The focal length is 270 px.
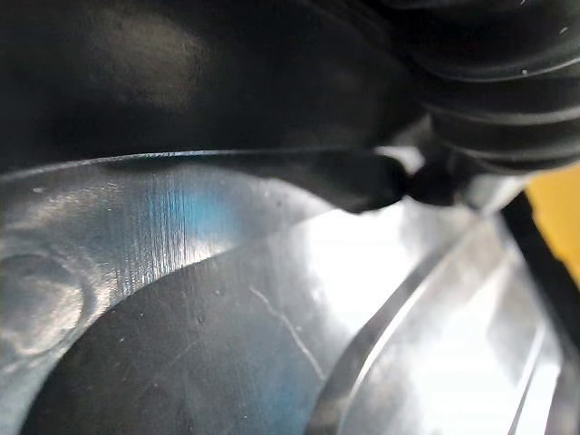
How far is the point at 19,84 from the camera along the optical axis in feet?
0.215

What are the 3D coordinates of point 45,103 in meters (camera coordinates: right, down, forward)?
(-0.066, -0.032, 0.071)

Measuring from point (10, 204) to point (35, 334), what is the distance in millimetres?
36

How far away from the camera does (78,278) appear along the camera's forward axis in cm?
8.0

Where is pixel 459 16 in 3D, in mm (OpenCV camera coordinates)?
(47, -61, 80)

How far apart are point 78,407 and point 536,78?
154 millimetres

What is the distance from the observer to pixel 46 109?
0.071 metres

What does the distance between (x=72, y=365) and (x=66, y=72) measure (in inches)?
3.03

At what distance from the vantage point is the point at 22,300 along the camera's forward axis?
71mm

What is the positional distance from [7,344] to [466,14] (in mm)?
152

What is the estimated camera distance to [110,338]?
0.081 metres

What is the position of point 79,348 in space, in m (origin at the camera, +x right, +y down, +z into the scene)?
(-0.061, 0.034, 0.076)

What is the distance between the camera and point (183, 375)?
0.281 feet

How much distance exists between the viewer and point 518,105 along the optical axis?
0.277ft

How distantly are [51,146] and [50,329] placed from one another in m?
0.051

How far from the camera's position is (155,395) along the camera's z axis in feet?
0.268

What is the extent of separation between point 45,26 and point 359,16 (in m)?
0.084

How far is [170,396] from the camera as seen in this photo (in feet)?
0.273
